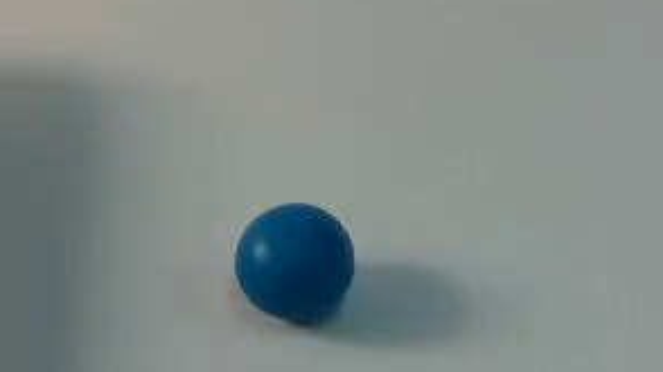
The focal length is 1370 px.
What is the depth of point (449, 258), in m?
0.543
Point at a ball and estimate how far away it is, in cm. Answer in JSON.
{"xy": [294, 262], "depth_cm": 49.0}
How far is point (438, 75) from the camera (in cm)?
61.8
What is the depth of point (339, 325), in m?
0.518
